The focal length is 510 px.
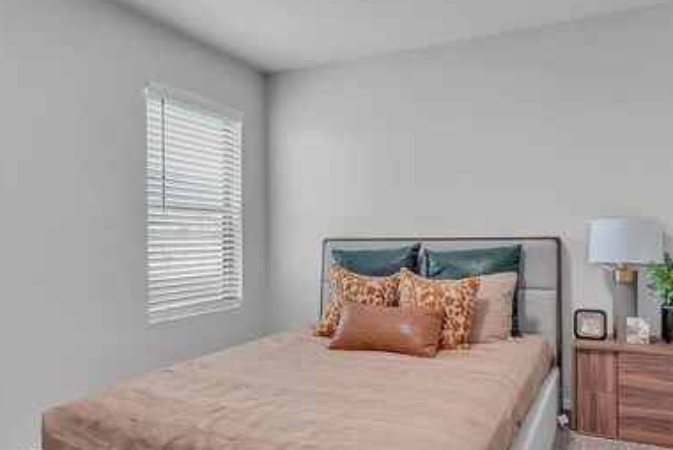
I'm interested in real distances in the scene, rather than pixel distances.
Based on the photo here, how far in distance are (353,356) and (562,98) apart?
2.20m

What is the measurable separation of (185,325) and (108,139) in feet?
4.41

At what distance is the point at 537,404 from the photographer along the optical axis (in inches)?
94.2

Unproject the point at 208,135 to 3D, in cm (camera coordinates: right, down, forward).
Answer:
(-95, -67, 395)

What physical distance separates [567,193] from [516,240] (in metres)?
0.45

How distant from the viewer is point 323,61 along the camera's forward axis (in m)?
4.17

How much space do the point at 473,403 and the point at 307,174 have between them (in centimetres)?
278

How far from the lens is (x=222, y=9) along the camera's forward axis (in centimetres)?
331

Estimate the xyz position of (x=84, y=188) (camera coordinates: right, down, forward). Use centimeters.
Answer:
(-143, -20, 304)

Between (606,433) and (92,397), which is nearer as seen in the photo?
(92,397)

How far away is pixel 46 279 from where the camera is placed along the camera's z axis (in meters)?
2.84

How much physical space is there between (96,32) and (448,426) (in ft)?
9.52

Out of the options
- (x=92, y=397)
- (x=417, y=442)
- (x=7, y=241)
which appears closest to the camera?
(x=417, y=442)

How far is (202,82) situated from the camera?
386 centimetres

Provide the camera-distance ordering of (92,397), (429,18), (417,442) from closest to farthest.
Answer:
(417,442) → (92,397) → (429,18)

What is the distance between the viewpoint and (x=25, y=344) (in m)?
2.74

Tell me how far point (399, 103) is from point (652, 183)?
1828mm

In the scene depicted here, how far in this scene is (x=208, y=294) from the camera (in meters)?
3.94

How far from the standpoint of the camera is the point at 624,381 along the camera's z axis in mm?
2711

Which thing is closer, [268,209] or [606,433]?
[606,433]

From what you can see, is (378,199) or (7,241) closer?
(7,241)

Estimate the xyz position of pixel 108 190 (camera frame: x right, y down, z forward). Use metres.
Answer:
(-1.35, -0.20, 3.18)

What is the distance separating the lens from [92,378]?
121 inches
